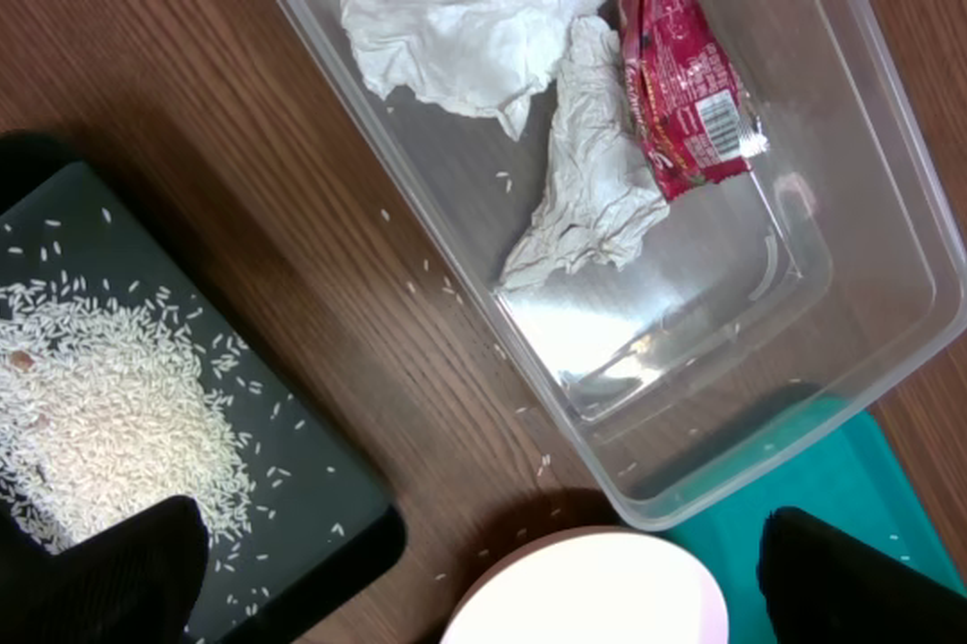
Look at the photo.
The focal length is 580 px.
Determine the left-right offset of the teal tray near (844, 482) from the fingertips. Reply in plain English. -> The arm's lateral step to align the jaws with the teal tray near (844, 482) is 9.3 inches right.
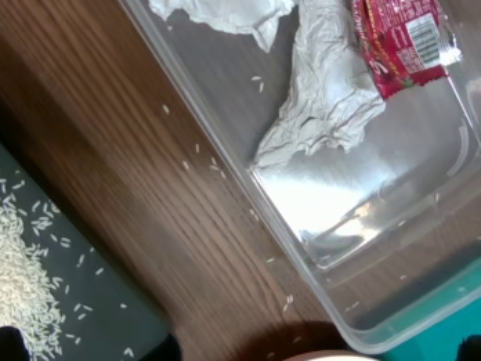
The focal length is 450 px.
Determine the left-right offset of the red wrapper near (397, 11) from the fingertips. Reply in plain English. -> The arm's lateral step to align the jaws with the red wrapper near (397, 11) is 3.8 inches right.
